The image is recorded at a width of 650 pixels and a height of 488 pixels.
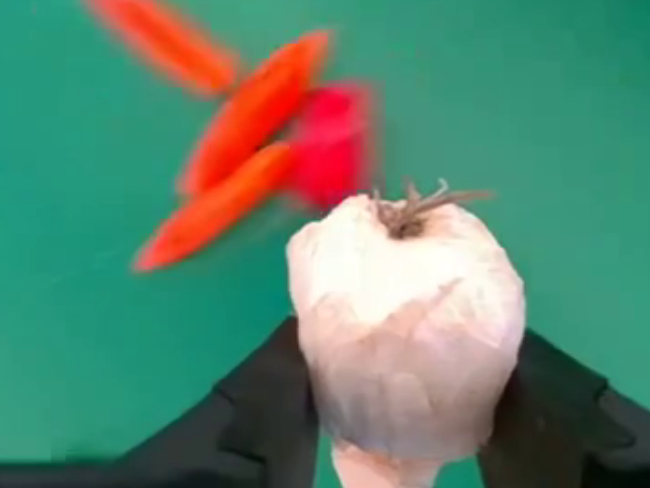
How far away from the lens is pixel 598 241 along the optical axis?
19.2 centimetres

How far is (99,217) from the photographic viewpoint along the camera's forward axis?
7.80 inches

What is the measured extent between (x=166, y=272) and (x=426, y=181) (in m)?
0.09

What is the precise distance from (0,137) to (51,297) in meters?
0.06

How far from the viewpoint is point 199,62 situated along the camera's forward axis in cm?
19.1

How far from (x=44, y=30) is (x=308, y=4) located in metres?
0.09

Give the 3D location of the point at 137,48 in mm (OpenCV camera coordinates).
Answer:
(-62, -65, 195)

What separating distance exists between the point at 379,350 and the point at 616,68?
157 millimetres

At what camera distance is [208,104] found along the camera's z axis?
0.20m

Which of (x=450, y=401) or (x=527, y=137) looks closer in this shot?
(x=450, y=401)

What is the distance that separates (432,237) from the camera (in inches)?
3.60

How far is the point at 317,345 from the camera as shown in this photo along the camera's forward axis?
3.32 inches

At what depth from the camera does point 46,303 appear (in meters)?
0.20

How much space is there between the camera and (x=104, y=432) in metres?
0.20

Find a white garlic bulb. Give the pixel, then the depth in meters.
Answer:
(401, 303), 0.081 meters

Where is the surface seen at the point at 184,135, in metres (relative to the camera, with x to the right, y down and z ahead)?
(-0.046, -0.036, 0.196)

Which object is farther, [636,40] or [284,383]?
[636,40]

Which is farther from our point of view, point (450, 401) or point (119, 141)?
point (119, 141)
